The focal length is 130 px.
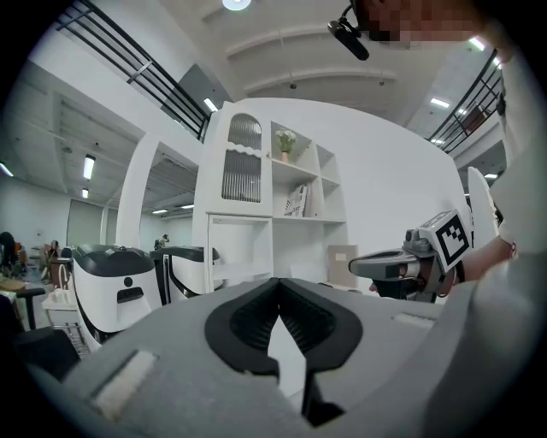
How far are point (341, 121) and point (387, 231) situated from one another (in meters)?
1.385

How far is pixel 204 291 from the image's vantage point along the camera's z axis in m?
0.975

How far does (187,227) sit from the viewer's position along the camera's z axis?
485.2cm

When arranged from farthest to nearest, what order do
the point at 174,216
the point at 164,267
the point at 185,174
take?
the point at 174,216 → the point at 185,174 → the point at 164,267

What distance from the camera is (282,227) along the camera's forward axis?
3.912 feet

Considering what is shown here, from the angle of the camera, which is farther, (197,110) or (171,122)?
(197,110)

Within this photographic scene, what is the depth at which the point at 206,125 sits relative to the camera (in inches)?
87.02

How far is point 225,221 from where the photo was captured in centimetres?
57.4

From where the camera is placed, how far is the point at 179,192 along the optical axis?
3426 mm

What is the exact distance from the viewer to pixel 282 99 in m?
1.683

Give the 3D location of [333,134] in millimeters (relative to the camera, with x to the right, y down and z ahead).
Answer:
(656, -917, 1230)

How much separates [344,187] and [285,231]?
0.652 metres

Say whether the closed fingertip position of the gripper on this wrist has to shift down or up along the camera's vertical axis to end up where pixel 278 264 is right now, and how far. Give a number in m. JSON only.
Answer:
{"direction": "down", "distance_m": 0.395}

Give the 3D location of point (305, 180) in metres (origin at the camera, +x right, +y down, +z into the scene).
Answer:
(0.231, -0.271, 0.945)

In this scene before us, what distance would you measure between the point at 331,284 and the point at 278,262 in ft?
1.644

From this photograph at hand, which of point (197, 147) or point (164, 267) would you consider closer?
point (164, 267)

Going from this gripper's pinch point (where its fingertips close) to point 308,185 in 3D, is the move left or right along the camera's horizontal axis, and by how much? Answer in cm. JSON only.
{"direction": "right", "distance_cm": 23.7}

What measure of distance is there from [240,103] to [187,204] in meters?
3.800

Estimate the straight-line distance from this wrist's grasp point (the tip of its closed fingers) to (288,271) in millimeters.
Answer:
1123

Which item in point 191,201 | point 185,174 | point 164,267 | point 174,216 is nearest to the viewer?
point 164,267

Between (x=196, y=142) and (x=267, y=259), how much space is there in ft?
7.531

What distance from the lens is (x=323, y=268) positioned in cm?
106.7

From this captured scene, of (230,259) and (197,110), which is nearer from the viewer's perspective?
(230,259)

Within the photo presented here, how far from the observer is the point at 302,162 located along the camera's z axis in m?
1.027

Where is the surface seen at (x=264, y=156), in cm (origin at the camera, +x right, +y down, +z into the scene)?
(-5.6, -32.1, 64.7)

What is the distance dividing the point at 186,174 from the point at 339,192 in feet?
9.862

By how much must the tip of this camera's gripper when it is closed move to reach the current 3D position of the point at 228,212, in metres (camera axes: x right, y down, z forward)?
(-0.199, -0.070, 0.402)
